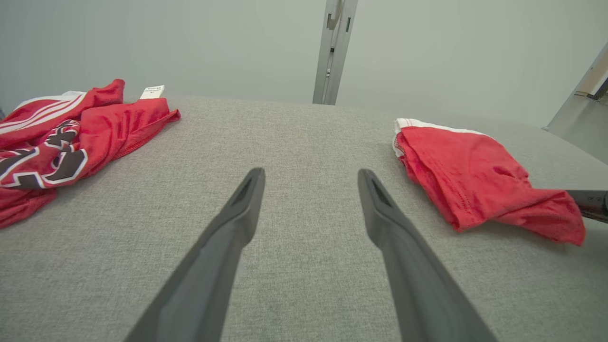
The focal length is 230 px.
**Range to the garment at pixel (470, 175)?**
Around 0.23 metres

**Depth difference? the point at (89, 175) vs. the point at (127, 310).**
Around 0.08 metres

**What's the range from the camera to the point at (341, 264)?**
Around 0.18 metres

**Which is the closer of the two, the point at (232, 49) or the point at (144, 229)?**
The point at (144, 229)

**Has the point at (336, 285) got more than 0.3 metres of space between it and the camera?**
No

